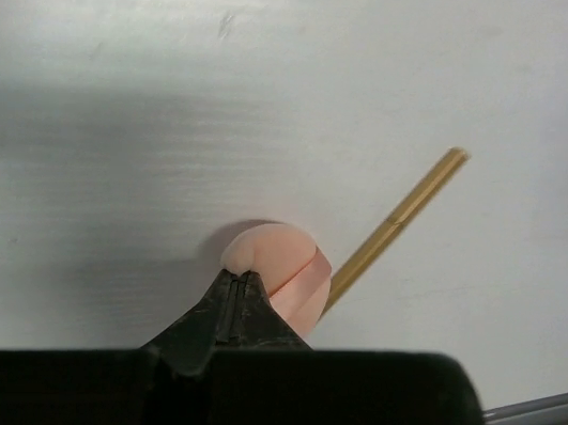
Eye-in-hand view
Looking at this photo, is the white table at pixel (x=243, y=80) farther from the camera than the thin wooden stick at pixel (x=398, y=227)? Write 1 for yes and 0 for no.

0

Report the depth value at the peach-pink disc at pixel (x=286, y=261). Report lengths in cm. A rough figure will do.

16 cm

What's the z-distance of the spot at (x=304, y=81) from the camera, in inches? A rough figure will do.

6 in

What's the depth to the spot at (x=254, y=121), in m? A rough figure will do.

0.15 m

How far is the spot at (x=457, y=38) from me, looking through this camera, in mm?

164 mm

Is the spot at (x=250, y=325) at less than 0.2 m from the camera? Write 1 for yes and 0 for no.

1

